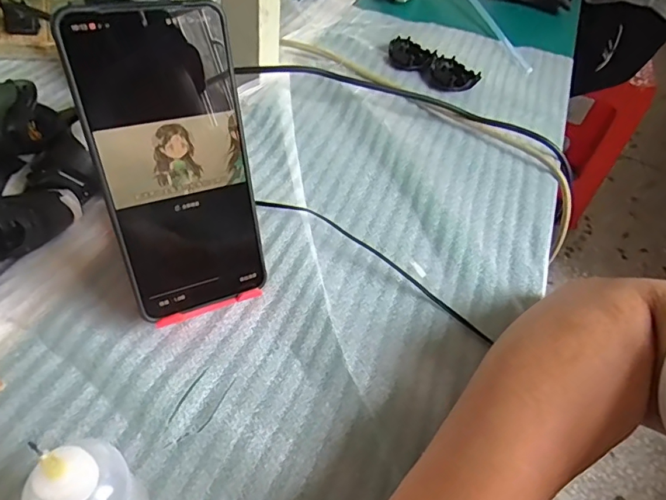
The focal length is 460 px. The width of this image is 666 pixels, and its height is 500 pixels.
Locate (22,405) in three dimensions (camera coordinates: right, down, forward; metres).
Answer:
(-0.170, 0.085, 0.254)

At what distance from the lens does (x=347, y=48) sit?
55.7cm

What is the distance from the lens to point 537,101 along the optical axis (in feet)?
1.78

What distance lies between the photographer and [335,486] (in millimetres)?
250

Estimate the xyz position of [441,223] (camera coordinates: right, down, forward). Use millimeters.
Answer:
(90, -22, 382)

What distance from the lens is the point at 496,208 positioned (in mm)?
418

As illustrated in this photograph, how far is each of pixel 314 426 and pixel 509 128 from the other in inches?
14.20

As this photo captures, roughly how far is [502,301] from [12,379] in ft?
1.06

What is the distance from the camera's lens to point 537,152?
472 mm

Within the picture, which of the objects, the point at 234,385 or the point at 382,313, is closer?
the point at 234,385

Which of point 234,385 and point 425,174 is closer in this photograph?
point 234,385

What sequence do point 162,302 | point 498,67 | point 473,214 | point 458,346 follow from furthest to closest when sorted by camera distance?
point 498,67 → point 473,214 → point 458,346 → point 162,302

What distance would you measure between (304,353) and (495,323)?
142 mm

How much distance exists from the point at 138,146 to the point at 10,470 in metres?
0.17

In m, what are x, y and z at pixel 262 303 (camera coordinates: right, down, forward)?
(-0.048, 0.036, 0.316)

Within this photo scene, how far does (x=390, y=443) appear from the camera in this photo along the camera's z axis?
0.27 meters

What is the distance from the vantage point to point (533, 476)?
0.680 ft

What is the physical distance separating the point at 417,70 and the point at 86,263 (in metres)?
0.41

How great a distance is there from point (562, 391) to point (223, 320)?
0.20 m

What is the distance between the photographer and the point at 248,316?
1.017 ft

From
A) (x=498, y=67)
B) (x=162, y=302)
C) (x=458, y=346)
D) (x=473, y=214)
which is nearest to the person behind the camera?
(x=162, y=302)

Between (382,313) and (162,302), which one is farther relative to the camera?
(382,313)

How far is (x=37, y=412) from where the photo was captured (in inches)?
9.96
